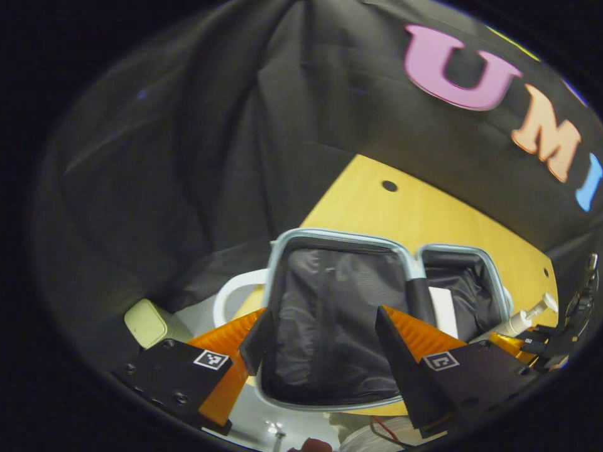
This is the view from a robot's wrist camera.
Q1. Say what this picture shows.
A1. A wide-angle gripper camera view shows open, black-lined containers with pale blue-grey rims near a light wooden surface, with a dark cloth and colourful letters behind them.

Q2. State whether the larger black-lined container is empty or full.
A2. The larger black-lined container is empty.

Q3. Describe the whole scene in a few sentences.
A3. Two gripper fingers with orange parts and black-and-white square markers reach in from the bottom, in front of open containers with black linings and pale rims. A yellowish wooden surface with dark round holes lies behind them, and a pale green block sits off to the left. A wrinkled black cloth covers the background, with large pink, orange and blue letters at the upper right.

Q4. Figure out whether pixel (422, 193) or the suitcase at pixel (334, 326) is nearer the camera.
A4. I'd say the suitcase at pixel (334, 326).

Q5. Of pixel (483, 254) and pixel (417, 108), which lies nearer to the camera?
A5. I'd say pixel (483, 254).

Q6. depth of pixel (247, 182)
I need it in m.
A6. The depth is 0.80 metres.

